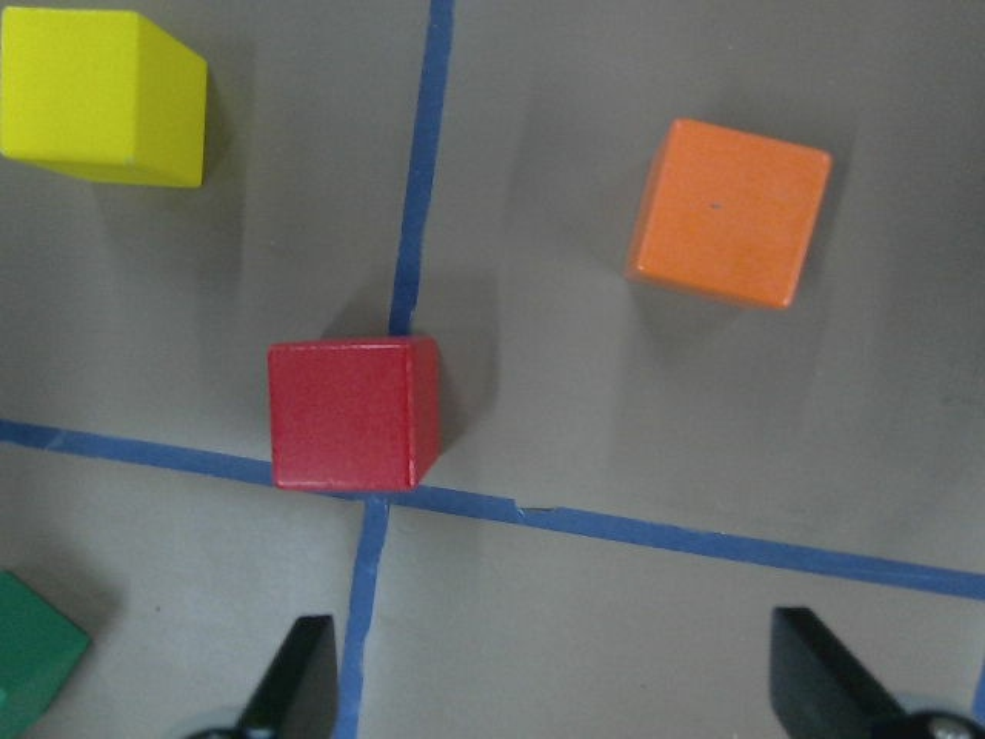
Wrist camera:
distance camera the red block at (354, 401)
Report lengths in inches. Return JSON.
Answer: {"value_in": 9.2}
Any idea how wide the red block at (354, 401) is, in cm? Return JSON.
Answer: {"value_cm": 5.9}
